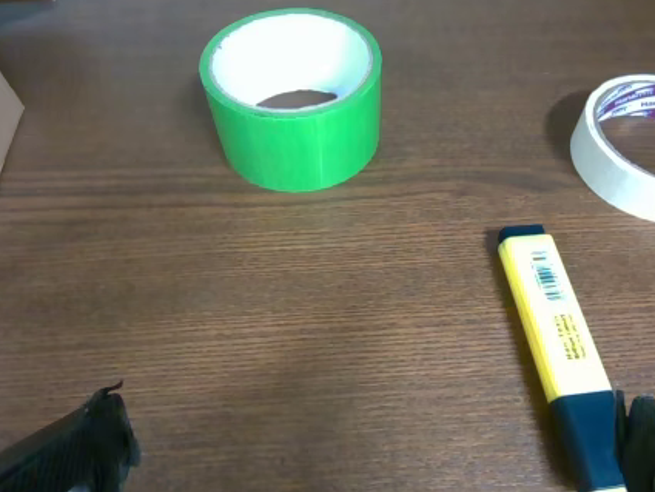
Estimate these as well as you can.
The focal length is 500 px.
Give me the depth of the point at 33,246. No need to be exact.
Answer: The camera is 0.25 m from the point at 33,246.
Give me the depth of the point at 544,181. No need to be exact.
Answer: The camera is 0.26 m from the point at 544,181.
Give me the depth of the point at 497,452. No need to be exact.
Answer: The camera is 0.19 m from the point at 497,452.
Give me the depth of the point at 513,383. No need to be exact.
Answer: The camera is 0.20 m from the point at 513,383.
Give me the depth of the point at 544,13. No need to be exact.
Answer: The camera is 0.35 m from the point at 544,13.
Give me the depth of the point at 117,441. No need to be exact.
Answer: The camera is 0.10 m from the point at 117,441.
